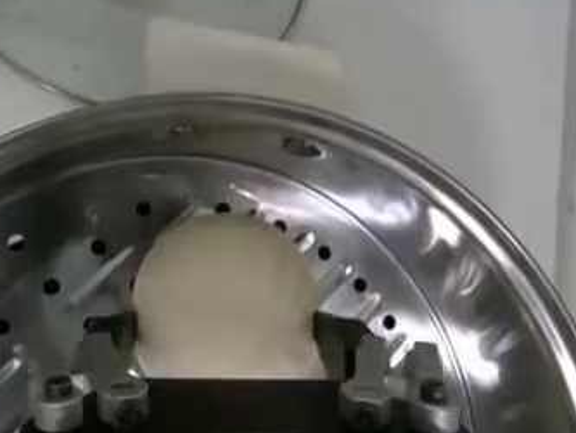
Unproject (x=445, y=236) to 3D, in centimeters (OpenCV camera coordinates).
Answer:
(6.9, 0.8, 26.7)

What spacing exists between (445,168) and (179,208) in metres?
0.277

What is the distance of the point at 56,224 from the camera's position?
24.2 centimetres

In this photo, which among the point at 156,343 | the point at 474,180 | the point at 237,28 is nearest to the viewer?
the point at 156,343

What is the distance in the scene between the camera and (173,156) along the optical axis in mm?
253

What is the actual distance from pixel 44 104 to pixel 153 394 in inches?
10.94

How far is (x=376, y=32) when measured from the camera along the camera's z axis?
45.9cm

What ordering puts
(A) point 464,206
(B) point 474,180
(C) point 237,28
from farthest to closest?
1. (B) point 474,180
2. (C) point 237,28
3. (A) point 464,206

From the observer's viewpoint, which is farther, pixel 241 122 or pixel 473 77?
pixel 473 77

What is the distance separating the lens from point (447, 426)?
156 millimetres

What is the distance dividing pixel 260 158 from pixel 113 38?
182mm

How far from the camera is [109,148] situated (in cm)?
24.2

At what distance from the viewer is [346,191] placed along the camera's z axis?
0.883 feet

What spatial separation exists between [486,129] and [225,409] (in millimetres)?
400

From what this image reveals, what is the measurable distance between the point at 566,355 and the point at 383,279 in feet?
0.259

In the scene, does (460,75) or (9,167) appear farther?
(460,75)

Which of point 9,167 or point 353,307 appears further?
point 353,307

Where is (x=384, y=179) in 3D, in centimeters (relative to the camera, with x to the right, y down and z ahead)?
(4.2, -1.7, 26.3)

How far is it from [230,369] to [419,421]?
3.31 inches

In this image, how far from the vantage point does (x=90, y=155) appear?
0.786 ft

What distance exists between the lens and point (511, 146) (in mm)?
498

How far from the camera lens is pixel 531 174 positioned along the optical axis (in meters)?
0.504

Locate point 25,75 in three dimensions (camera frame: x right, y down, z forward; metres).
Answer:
(-0.178, -0.095, 0.358)
